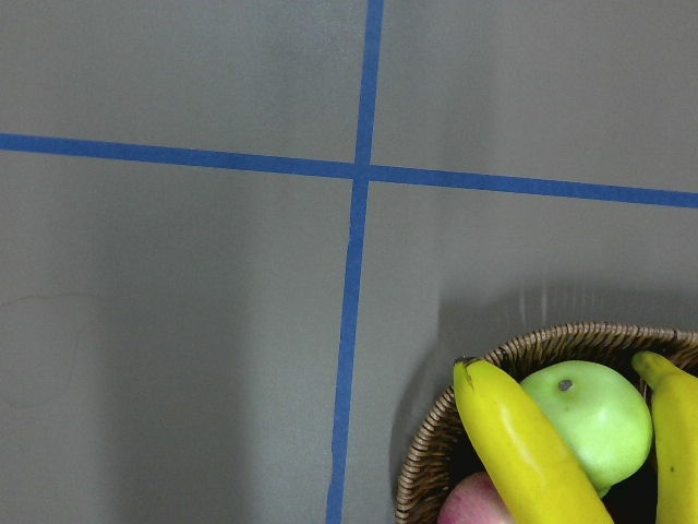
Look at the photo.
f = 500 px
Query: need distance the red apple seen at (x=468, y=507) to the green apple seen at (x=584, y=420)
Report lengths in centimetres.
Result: 8.0 centimetres
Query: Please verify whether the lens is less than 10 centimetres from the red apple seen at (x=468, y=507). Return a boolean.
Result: false
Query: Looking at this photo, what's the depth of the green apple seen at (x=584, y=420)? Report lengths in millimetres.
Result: 266 millimetres
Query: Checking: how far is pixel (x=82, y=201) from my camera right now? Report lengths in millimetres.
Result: 309 millimetres
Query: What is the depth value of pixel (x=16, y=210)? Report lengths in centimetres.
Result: 30.7 centimetres
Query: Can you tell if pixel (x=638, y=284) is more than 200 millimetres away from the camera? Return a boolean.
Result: true
